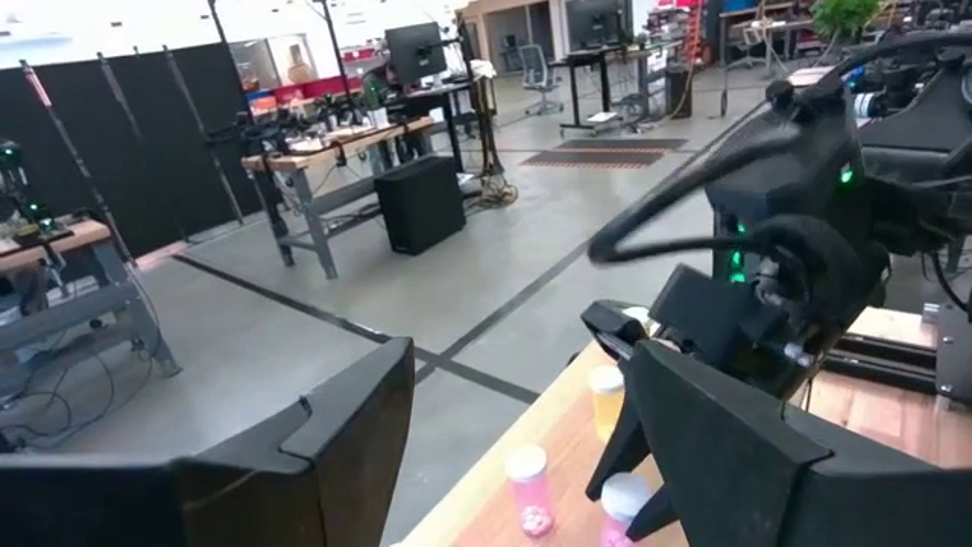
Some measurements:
fingertip line-up move for the pale yellow bottle at 605,379:
7.8 cm right, then 14.6 cm down
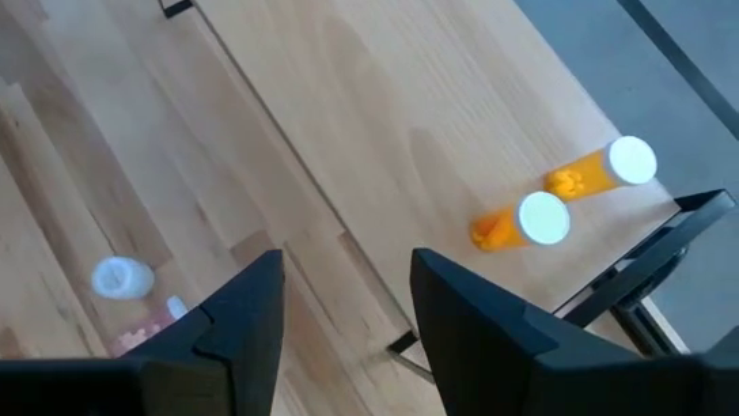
fingertip line-up move for the white bottle at 124,279:
15.5 cm left, then 12.5 cm down
